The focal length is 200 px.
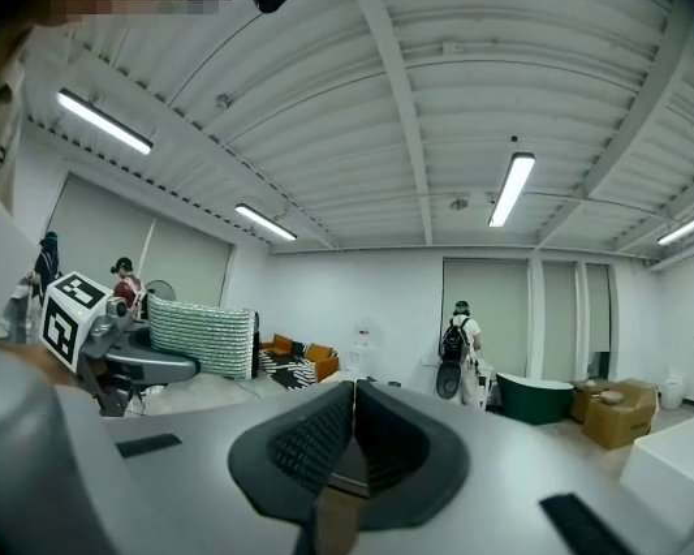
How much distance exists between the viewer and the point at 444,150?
5.092 feet

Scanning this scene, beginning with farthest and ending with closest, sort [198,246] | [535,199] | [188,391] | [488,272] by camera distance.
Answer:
[198,246]
[488,272]
[188,391]
[535,199]

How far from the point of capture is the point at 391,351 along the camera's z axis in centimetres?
321.0

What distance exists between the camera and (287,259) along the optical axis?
463.8 centimetres

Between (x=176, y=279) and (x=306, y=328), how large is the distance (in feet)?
8.905

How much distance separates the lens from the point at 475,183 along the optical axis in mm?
1829

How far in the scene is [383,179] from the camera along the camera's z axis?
2.140 metres

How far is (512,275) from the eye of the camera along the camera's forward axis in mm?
2778

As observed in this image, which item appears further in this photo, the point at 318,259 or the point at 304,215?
the point at 318,259

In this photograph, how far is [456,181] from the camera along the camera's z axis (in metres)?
1.900

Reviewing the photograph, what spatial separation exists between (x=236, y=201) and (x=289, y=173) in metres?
1.293

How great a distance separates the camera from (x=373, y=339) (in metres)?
3.367

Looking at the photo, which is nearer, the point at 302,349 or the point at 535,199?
the point at 535,199

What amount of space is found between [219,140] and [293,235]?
1797 millimetres

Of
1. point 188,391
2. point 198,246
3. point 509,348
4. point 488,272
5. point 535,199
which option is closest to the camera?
point 535,199

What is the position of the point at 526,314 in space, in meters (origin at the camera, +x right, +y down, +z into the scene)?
(2.985, 0.590, 2.528)

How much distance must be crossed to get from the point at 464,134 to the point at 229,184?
113.09 inches

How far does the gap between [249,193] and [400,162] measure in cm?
215.1

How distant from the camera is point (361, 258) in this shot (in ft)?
12.704

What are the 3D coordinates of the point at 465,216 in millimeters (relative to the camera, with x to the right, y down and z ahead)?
(1701, -897, 2529)

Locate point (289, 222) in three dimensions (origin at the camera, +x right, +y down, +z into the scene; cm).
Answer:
(-106.3, -102.8, 355.9)

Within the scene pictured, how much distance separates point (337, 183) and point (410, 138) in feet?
3.615
